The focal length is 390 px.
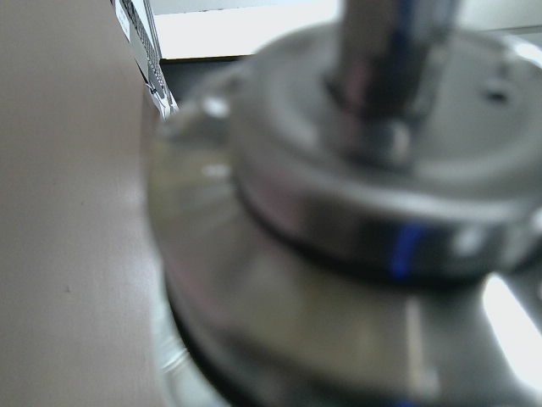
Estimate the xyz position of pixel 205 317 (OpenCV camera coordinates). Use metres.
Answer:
(-0.021, 0.037, 0.126)

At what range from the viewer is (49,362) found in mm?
317

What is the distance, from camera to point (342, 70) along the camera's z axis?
6.08 inches

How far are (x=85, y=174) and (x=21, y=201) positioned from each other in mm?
125

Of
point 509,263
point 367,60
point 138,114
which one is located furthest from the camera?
point 138,114

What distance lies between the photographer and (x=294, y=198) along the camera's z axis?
0.418 feet

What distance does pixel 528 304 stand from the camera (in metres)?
0.12

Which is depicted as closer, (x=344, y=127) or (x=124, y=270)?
(x=344, y=127)

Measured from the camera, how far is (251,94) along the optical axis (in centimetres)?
15.9

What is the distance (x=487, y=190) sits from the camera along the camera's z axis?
12.8 cm

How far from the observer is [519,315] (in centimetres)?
11.8

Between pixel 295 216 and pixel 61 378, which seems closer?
pixel 295 216

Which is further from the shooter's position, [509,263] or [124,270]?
[124,270]

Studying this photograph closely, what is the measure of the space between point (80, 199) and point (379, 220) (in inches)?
14.59

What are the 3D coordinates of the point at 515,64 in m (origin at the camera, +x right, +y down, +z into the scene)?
(0.103, -0.058, 0.165)

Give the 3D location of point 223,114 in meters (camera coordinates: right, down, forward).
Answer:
(-0.021, -0.037, 0.164)

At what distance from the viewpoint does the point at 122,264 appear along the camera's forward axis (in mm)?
512

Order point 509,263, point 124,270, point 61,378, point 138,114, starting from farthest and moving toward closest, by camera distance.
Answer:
point 138,114, point 124,270, point 61,378, point 509,263

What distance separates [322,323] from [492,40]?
153mm

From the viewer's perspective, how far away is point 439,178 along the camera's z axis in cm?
13.2

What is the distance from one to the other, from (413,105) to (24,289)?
0.987 ft

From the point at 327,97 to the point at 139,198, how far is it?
51.7 centimetres
